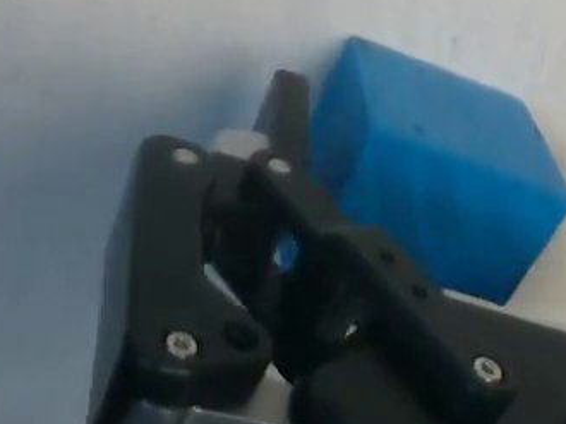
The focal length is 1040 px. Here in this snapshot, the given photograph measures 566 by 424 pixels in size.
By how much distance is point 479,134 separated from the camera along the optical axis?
0.236 m

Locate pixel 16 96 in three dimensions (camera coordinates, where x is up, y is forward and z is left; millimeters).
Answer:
(28, 266, 66)

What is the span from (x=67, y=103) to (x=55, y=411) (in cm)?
10.4

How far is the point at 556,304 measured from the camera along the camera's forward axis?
0.305 metres

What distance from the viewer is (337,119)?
24.5cm

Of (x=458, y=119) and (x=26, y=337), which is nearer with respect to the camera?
(x=458, y=119)

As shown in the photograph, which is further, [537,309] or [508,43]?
[537,309]

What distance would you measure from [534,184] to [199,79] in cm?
8.9

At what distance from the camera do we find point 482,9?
25.8 cm

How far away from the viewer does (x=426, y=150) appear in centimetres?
22.0

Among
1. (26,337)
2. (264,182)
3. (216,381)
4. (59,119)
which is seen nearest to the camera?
(216,381)

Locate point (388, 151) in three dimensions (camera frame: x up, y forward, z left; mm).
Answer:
(13, 220, -22)

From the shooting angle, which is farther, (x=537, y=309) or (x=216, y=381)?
(x=537, y=309)

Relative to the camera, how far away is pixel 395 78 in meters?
0.245

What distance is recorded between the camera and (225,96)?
267 mm

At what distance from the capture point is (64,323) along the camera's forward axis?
0.993 ft

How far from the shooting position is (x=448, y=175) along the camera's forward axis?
0.223 metres

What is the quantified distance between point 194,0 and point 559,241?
0.398 ft

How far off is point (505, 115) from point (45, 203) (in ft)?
0.401

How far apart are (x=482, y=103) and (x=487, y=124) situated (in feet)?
0.038

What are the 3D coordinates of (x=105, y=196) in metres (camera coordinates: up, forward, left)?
(0.004, 0.281, 0.047)

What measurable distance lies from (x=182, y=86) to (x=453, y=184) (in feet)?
0.258

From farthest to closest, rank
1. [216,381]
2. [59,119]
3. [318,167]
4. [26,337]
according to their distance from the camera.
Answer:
[26,337]
[59,119]
[318,167]
[216,381]
